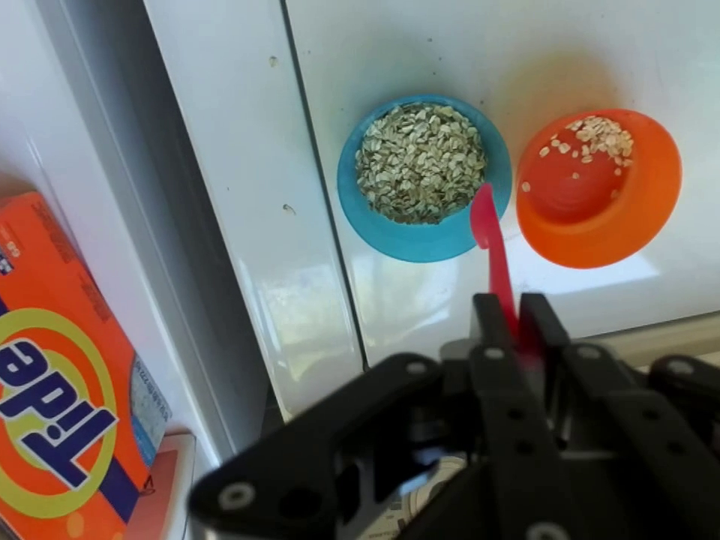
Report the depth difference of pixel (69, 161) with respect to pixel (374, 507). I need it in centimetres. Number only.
29.9
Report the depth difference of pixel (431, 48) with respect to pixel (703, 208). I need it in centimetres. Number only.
-6.4
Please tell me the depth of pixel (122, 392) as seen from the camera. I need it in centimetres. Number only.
44.5
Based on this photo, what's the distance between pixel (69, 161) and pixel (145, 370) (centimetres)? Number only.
18.1
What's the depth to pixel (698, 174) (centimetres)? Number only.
42.4
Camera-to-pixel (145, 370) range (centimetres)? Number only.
48.5
